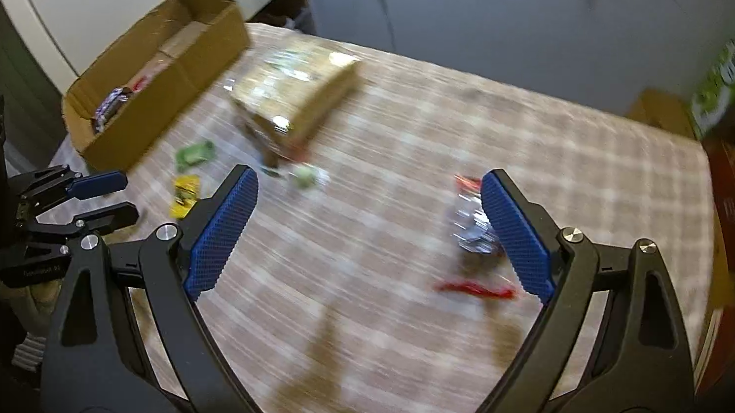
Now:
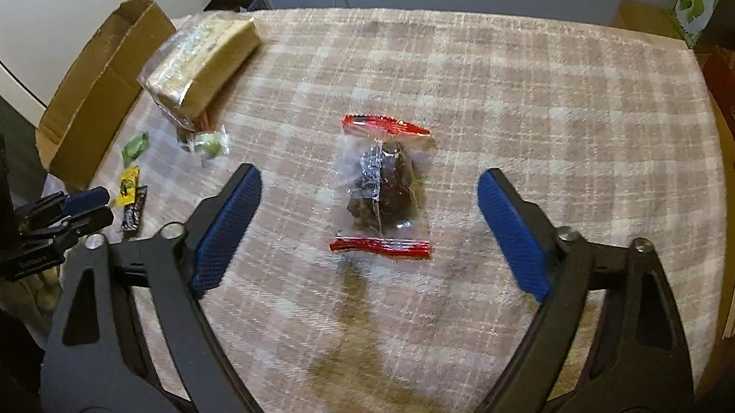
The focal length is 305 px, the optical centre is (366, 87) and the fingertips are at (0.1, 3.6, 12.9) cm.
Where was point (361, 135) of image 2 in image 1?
[471, 196]
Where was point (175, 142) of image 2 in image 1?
[255, 163]
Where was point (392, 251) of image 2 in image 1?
[490, 293]
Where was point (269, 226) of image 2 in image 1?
[371, 267]
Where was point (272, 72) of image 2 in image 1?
[372, 115]
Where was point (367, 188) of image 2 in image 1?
[478, 243]
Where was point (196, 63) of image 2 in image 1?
[299, 90]
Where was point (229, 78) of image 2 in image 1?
[326, 111]
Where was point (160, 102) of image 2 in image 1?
[253, 121]
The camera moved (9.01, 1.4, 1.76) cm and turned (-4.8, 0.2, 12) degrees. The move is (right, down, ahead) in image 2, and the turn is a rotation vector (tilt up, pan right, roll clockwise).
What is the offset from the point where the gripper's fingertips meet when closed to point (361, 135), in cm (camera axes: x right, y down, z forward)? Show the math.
Same point in image 1: (471, 196)
Lens distortion: too large to triangulate
Depth: about 18.8 cm
Right of the camera = (x - centre x) * depth / focal length = (361 - 366) * 18.8 / 305 = -0.3 cm
Down from the camera = (y - centre y) * depth / focal length = (135 - 87) * 18.8 / 305 = 3.0 cm
From the fingertips = (right, down, depth) - fingertips = (-0.3, 3.0, 18.8) - (0.1, 3.6, 12.9) = (-0.4, -0.6, 5.9) cm
Between the fingers? no
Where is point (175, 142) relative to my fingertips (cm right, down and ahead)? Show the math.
Same point in image 1: (255, 163)
Lens distortion: too large to triangulate
Depth: about 24.1 cm
Right of the camera: about -17.8 cm
Down from the camera: about 5.1 cm
From the fingertips = (right, down, depth) - fingertips = (-17.8, 5.1, 24.1) - (0.1, 3.6, 12.9) = (-17.9, 1.5, 11.2) cm
Between the fingers? no
